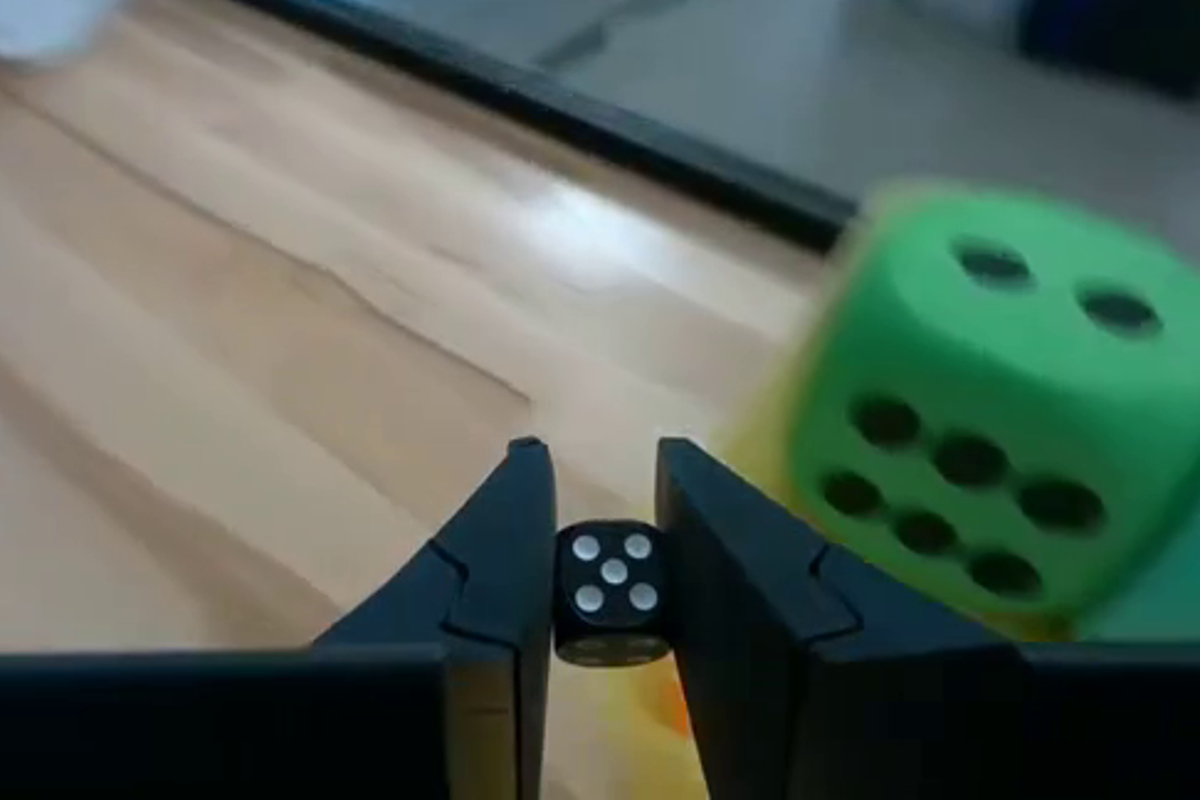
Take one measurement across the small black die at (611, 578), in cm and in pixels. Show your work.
Physical span ≈ 1.6 cm
Endpoints: (611, 522), (611, 665)
Span in pixels = 665 − 522 = 143 px
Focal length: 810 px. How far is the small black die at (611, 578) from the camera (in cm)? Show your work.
Distance = focal length × physical span ÷ span in pixels = 810 × 1.6 ÷ 143 = 9.1 cm
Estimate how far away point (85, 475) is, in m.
0.24
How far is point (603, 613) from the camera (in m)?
0.09
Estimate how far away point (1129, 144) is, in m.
1.98
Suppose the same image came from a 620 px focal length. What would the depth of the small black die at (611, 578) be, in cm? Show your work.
Distance = focal length × physical span ÷ span in pixels = 620 × 1.6 ÷ 143 = 6.9 cm
